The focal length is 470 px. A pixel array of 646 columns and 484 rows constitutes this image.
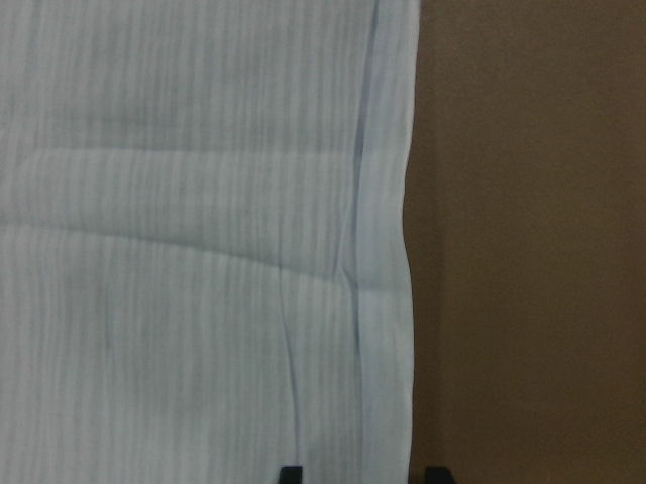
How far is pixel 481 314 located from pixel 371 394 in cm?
4.6

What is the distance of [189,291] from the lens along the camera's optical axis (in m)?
0.16

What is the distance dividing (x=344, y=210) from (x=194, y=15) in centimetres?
8.6

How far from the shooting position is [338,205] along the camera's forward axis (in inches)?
6.28

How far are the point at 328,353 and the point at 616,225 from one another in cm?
10.9

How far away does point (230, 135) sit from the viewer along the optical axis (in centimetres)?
16.0

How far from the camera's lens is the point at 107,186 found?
0.16 metres

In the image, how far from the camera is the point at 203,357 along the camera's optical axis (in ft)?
0.51

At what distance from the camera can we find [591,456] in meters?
0.16

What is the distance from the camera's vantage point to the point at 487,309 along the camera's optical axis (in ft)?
0.52

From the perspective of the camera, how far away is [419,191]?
0.16 m

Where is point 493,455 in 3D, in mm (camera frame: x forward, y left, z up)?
(157, -57, -73)

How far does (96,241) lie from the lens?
157 millimetres

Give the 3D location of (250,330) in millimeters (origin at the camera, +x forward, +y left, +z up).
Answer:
(157, 25, -30)

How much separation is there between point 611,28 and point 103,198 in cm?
18.7

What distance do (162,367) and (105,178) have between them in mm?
66

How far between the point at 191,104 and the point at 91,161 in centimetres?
3.9

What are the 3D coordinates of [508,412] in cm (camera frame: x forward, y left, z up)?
(15.8, -6.2, -5.9)
